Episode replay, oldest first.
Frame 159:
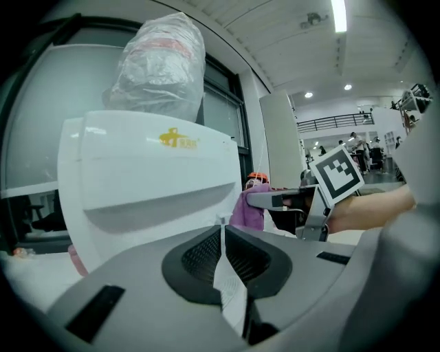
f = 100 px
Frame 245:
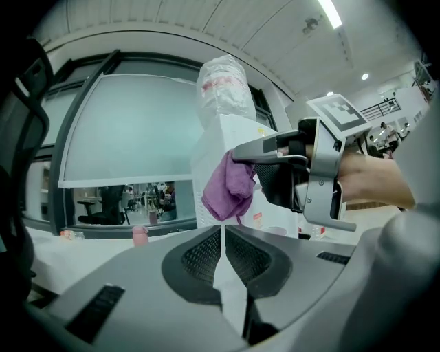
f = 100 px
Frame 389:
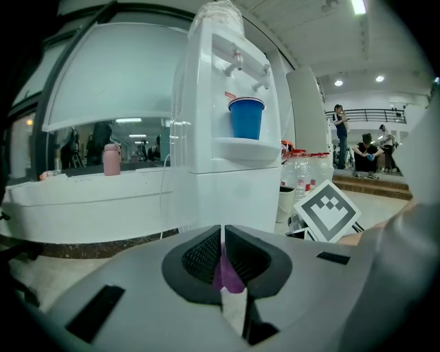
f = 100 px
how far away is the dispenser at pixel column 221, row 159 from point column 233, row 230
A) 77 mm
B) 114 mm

B)

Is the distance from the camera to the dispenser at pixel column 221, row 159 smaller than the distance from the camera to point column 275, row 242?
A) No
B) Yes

A)

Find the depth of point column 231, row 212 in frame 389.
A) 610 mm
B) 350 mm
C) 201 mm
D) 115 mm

C)

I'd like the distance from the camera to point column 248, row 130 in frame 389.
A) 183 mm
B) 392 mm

A)

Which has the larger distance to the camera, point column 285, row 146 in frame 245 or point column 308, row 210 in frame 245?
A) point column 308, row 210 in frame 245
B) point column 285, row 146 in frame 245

B)

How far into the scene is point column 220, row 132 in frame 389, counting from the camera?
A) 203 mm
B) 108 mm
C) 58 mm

A)

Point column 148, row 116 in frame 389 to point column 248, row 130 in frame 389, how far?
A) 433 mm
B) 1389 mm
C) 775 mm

C)

